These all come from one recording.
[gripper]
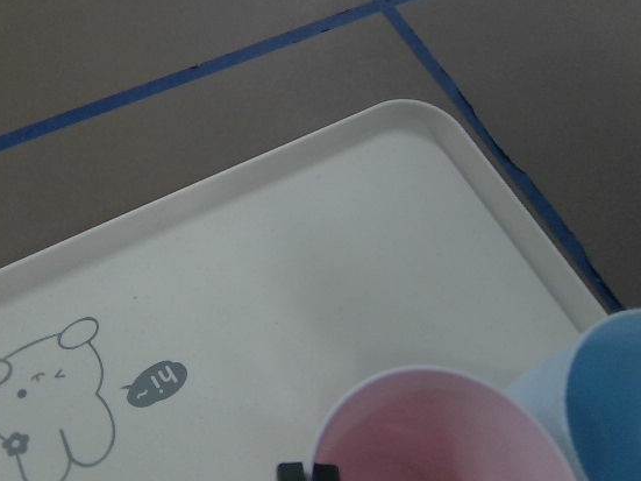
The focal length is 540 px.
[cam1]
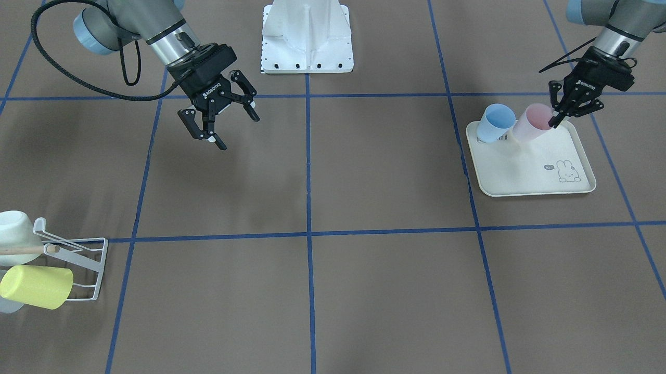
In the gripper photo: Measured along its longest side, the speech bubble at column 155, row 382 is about 28 mm.
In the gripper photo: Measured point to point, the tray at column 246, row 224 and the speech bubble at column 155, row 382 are 89 mm apart.
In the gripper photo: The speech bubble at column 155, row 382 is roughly 16 mm across.
